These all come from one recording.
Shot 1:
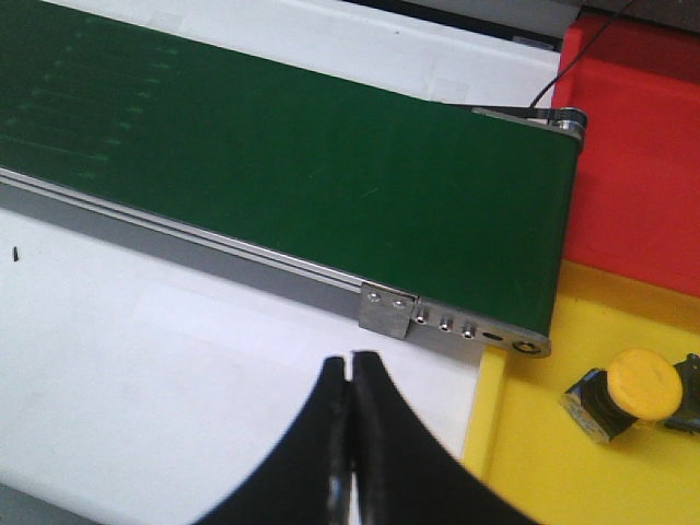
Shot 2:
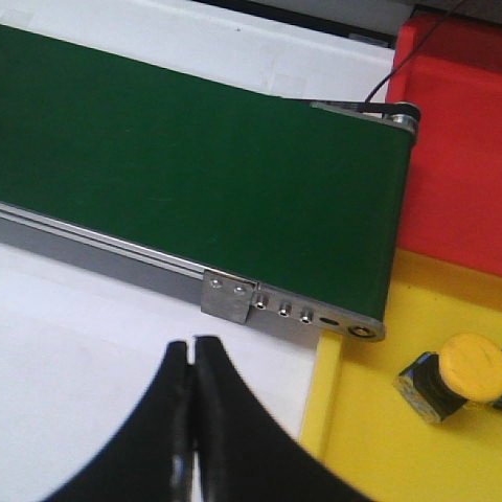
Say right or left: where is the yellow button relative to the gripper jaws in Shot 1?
right

